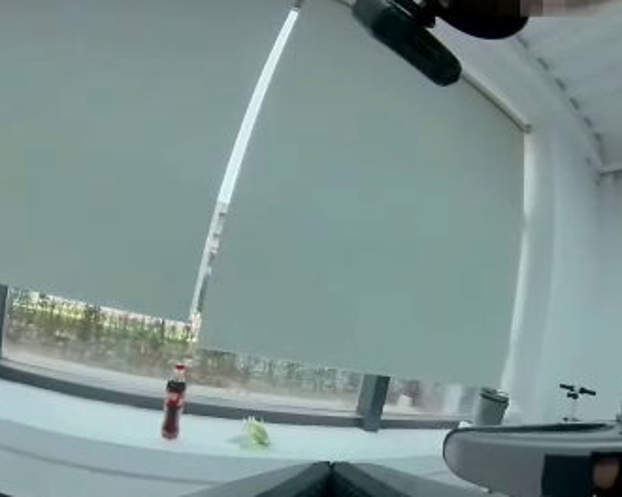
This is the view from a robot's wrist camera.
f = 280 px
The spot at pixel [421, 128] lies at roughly 1.54 m from the camera.
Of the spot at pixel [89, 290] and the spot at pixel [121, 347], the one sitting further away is the spot at pixel [121, 347].
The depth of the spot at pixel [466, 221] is 1.56 m.
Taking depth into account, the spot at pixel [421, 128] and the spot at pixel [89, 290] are 1.72 m apart.
